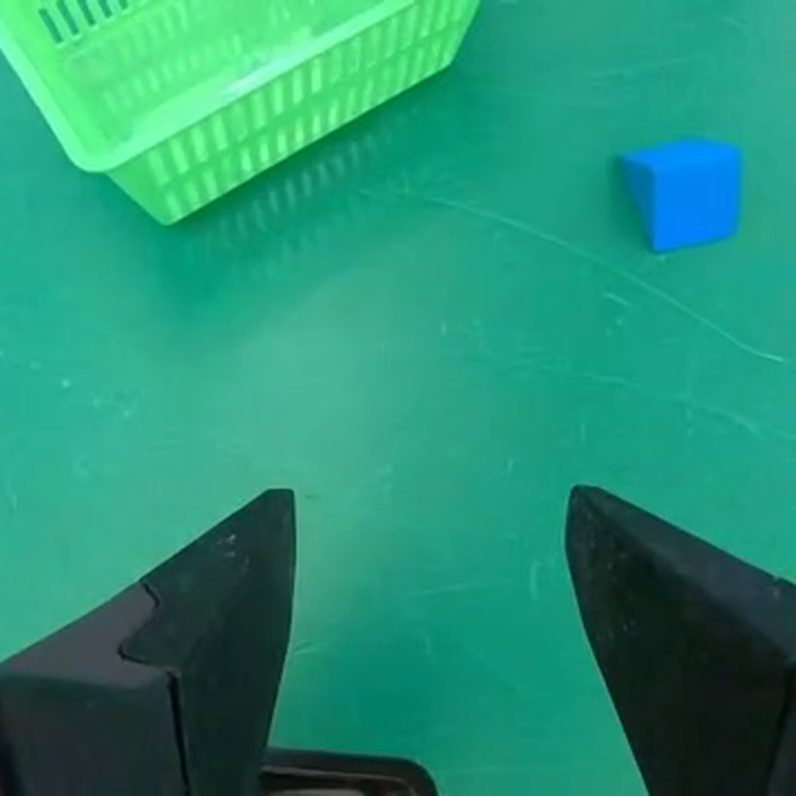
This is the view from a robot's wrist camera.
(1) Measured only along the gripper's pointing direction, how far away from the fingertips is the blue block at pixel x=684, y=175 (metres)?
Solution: 0.144m
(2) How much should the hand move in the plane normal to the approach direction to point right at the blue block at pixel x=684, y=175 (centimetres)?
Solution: right: 9.2cm / up: 4.7cm
